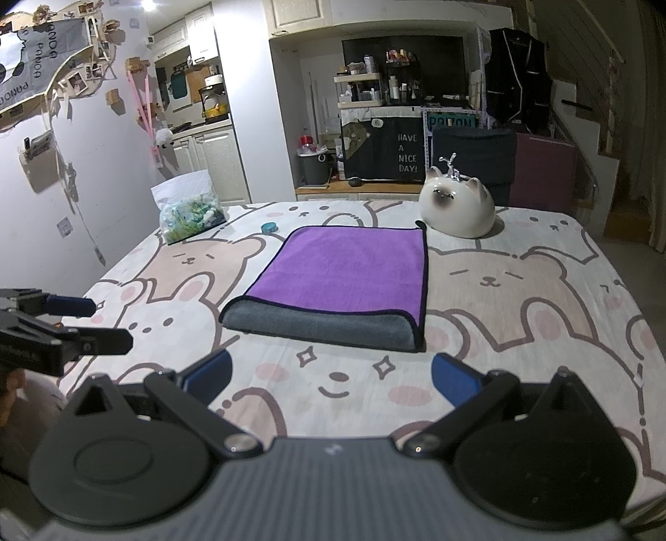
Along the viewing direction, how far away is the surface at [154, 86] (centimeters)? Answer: 98.8 cm
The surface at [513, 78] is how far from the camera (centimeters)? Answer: 139.4 cm
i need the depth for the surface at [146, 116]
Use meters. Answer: 0.981 m
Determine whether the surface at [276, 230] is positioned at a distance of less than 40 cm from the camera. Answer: Nope
